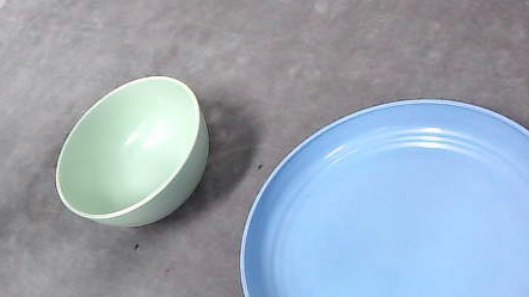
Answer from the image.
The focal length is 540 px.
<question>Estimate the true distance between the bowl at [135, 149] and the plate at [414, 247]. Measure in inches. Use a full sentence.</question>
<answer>The segment joining the bowl at [135, 149] and the plate at [414, 247] has a length of 10.5 in.</answer>
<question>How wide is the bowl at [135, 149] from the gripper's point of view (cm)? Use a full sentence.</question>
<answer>The real-world width of the bowl at [135, 149] is close to 13.0 cm.</answer>
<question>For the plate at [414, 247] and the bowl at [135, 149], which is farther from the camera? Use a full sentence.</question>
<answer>As for the plate at [414, 247] and the bowl at [135, 149], the farther away is the bowl.</answer>
